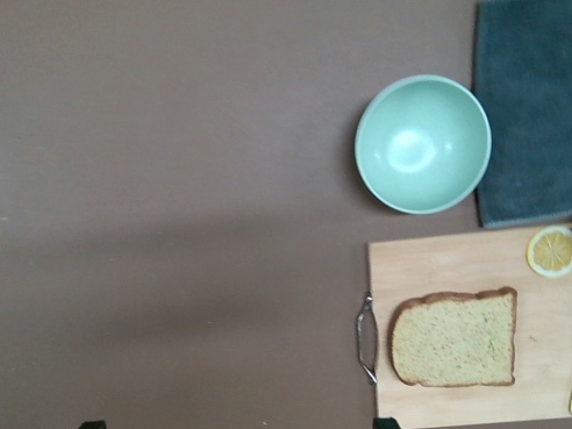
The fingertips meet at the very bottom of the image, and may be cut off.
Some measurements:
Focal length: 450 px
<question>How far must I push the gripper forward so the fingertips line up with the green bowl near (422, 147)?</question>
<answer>0.337 m</answer>
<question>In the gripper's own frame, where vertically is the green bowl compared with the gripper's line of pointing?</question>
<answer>0.146 m up</answer>
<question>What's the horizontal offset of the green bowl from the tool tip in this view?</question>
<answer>0.177 m to the right</answer>
